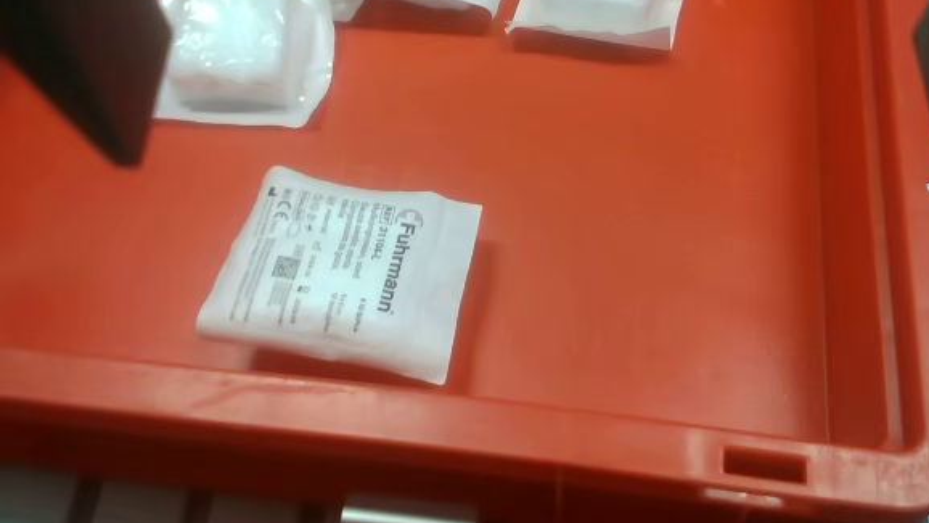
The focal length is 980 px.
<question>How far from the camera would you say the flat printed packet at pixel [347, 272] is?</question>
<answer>34 centimetres</answer>
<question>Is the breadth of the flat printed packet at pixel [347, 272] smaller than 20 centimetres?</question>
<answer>yes</answer>
